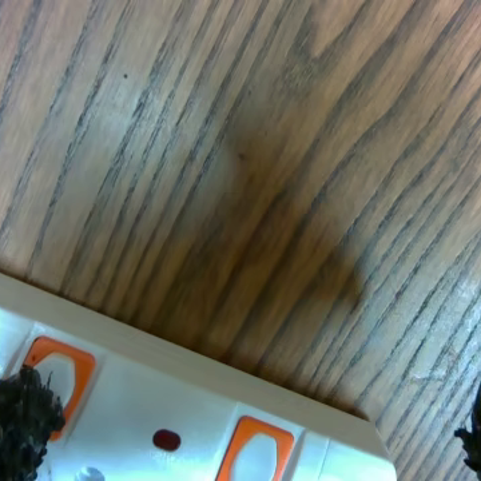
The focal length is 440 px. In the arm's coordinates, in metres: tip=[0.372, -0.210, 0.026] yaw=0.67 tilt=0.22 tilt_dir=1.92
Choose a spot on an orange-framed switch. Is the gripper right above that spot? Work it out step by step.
Orange-framed switch: at (47, 349)
Going straight down, the gripper lands at: (256, 332)
Gap right in the image: about -0.052 m
Gap up in the image: about 0.005 m, ignoring height (the point only appears below the landing spot because of the viewpoint)
Image right, in the arm's axes = (cos(yaw), sin(yaw)) = (cos(0.67), sin(0.67)) = (0.784, 0.621)
Image up, in the arm's axes = (-sin(yaw), cos(yaw)) = (-0.621, 0.784)
Move = gap right * image right + gap up * image up = -0.052 * (0.784, 0.621) + 0.005 * (-0.621, 0.784) = (-0.044, -0.028) m
Target = tip + move = (0.372, -0.210) + (-0.044, -0.028) = (0.328, -0.238) m
Distance to move = sqrt((-0.044)^2 + (-0.028)^2) = 0.052 m
Lined up (within 0.02 m)? 0.052 >= 0.02, so no
